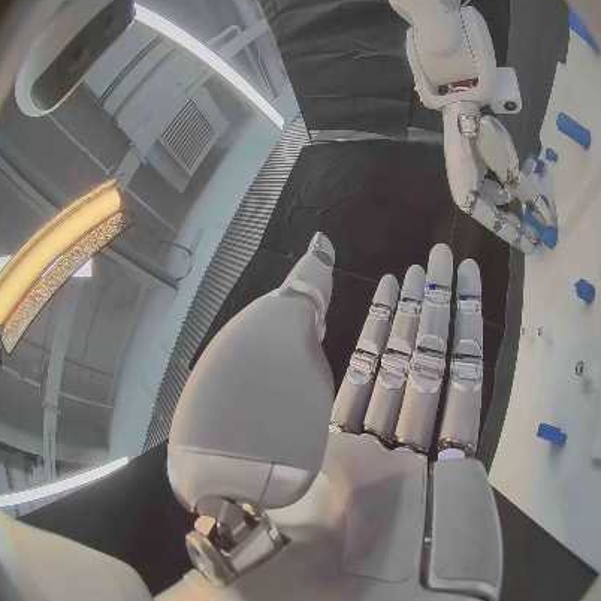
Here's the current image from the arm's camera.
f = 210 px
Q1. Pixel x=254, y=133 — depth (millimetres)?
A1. About 1927 mm.

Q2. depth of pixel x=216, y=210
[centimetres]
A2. About 173.0 cm.

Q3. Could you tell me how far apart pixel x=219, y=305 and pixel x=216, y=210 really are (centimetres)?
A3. About 84.0 cm.

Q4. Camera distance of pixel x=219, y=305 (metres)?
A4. About 1.315 m.

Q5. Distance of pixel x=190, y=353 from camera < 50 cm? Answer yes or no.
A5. No.

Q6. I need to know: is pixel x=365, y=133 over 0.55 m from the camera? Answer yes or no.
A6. Yes.

